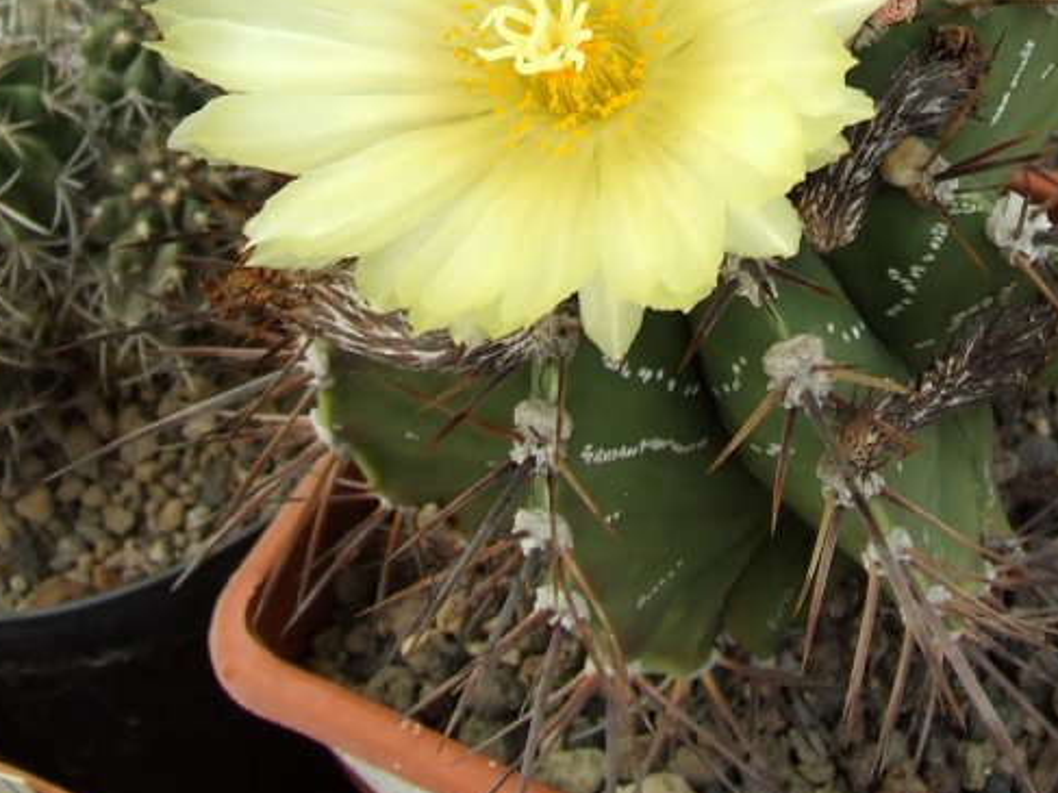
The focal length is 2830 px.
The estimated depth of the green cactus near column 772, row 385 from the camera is 29.1 cm.
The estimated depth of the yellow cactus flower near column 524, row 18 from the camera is 26.8 cm.
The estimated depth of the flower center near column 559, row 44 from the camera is 26.8 cm.
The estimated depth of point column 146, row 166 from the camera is 40.6 cm.
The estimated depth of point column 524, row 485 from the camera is 30.4 cm.
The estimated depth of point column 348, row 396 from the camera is 31.3 cm.
